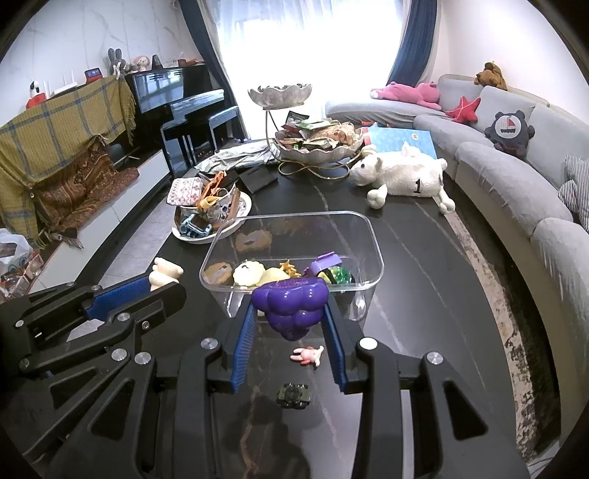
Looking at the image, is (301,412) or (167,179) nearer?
(301,412)

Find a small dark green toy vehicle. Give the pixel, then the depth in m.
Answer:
(293, 395), 0.218 m

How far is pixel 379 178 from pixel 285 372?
19.21 inches

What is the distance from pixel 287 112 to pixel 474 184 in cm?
223.9

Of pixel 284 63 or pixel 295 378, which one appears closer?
pixel 295 378

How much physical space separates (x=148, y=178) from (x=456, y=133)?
2.11 metres

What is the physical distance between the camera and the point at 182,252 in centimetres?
47.6

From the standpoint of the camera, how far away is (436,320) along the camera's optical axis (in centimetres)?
27.9

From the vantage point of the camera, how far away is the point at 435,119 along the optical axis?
1.29 m

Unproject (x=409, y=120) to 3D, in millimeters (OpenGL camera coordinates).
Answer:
(1012, 1001, -1502)

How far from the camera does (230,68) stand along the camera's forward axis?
2.04 meters

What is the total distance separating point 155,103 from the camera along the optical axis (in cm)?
148.3

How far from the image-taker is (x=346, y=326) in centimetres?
8.9

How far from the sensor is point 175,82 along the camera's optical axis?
1741 mm

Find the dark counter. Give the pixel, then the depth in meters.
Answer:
(423,258), 0.377 meters

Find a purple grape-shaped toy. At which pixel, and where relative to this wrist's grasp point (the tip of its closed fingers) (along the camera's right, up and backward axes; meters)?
(291,306), offset (0.000, 0.007, 0.030)

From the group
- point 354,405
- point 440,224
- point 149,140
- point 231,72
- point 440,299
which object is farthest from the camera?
point 231,72

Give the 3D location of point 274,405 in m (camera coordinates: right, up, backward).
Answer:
(-0.017, -0.207, -0.228)

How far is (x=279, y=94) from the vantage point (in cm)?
51.3

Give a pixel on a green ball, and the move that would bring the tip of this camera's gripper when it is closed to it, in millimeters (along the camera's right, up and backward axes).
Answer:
(339, 275), offset (68, -11, -171)

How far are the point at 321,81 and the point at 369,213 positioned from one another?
2443 millimetres
